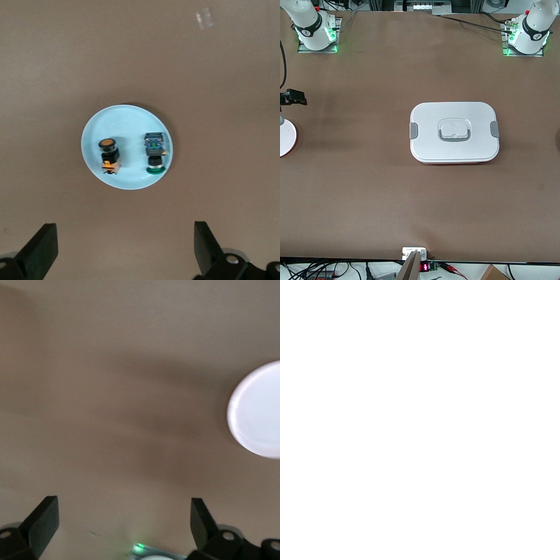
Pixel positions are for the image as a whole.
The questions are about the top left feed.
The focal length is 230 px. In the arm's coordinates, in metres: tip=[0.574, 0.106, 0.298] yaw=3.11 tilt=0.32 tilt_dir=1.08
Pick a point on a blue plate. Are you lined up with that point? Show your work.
Blue plate: pixel (125, 179)
Going straight down, the gripper lands at: (159, 112)
Gap right in the image ≈ -0.070 m
Gap up in the image ≈ -0.147 m
Image right, in the arm's axes = (cos(yaw), sin(yaw)) = (cos(3.11), sin(3.11)) = (-1.000, 0.032)
Image up, in the arm's axes = (-sin(yaw), cos(yaw)) = (-0.032, -1.000)
Move = gap right × image right + gap up × image up = -0.070 × (-1.000, 0.032) + (-0.147) × (-0.032, -1.000) = (0.075, 0.145) m
New position = tip + move = (0.574, 0.106) + (0.075, 0.145) = (0.649, 0.251) m
Length of the move = √(0.075² + 0.145²) = 0.163 m
Lined up (within 0.02 m)? 0.163 ≥ 0.02, so no
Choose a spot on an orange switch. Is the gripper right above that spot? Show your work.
Orange switch: pixel (107, 154)
Going straight down, the gripper lands at: (159, 112)
Gap right in the image ≈ -0.097 m
Gap up in the image ≈ -0.076 m
Image right, in the arm's axes = (cos(yaw), sin(yaw)) = (cos(3.11), sin(3.11)) = (-1.000, 0.032)
Image up, in the arm's axes = (-sin(yaw), cos(yaw)) = (-0.032, -1.000)
Move = gap right × image right + gap up × image up = -0.097 × (-1.000, 0.032) + (-0.076) × (-0.032, -1.000) = (0.099, 0.073) m
New position = tip + move = (0.574, 0.106) + (0.099, 0.073) = (0.673, 0.179) m
Length of the move = √(0.099² + 0.073²) = 0.123 m
Lined up (within 0.02 m)? 0.123 ≥ 0.02, so no
